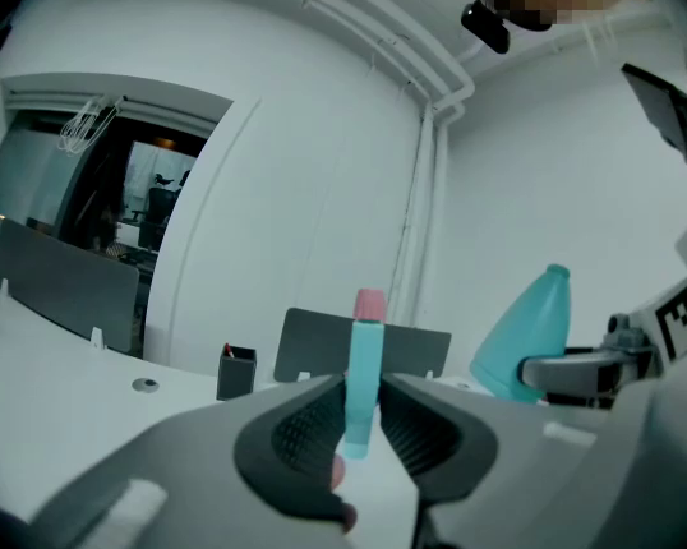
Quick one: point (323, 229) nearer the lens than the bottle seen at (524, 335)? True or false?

false

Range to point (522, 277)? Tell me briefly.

From where the picture was taken, point (522, 277) is about 69.7 cm away.

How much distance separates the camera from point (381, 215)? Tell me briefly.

Seen from the camera, point (381, 215) lies at a depth of 100.8 cm.

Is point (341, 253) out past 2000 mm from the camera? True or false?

false

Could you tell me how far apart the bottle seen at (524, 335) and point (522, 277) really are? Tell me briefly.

Going straight from the bottle seen at (524, 335) to point (522, 277) covers 89.6 cm.

